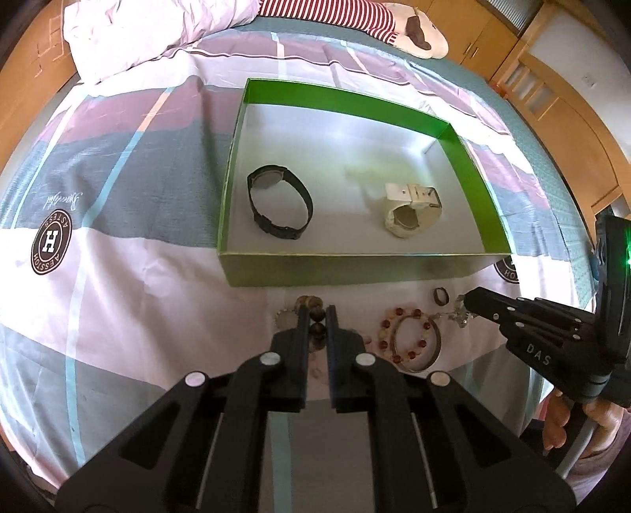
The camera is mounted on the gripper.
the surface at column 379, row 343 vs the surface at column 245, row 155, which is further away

the surface at column 245, row 155

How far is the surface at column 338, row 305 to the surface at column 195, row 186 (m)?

about 0.181 meters

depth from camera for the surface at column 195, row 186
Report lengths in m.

about 0.219 meters

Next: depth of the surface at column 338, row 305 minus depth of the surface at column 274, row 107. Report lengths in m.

about -0.037 meters

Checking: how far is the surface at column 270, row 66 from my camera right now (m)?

about 0.355 meters

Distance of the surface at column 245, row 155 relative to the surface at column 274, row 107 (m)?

about 0.068 meters

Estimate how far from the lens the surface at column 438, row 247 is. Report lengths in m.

about 0.264 meters

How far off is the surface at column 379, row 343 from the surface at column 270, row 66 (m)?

about 0.478 meters

